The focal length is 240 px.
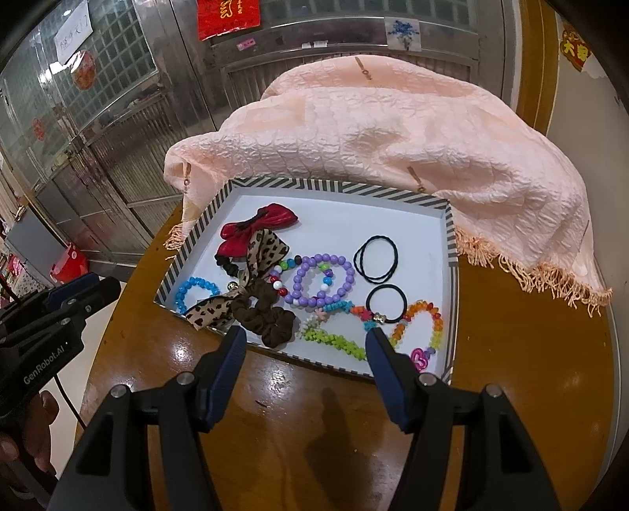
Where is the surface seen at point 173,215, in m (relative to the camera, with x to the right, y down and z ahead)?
(-0.258, -0.104, 0.416)

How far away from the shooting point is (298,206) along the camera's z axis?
34.3 cm

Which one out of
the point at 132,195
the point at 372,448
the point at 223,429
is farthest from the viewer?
the point at 132,195

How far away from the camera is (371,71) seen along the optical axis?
1.097ft

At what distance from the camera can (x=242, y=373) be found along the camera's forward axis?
22.9 centimetres

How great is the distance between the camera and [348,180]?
30.9cm

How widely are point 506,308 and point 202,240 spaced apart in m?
0.417

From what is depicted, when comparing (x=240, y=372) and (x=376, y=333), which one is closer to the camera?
(x=376, y=333)

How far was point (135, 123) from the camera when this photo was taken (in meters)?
0.585

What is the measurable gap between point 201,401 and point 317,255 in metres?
0.218

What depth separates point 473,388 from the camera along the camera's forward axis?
0.577 ft

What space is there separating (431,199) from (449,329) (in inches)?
6.66

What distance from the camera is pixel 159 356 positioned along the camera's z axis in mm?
252

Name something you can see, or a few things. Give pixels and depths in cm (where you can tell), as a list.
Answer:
- rainbow bead bracelet [423,320]
- purple bead bracelet [322,281]
- red bow [279,215]: 31.6 cm
- green bead strand [338,342]
- striped tray [452,252]: 22.9 cm
- leopard ribbon [263,252]: 26.3 cm

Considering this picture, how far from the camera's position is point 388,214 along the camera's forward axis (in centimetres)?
30.6

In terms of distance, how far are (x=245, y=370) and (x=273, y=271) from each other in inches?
4.49

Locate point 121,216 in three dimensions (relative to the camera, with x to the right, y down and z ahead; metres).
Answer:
(-1.057, -0.303, 1.077)

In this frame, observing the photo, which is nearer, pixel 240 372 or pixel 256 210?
pixel 240 372
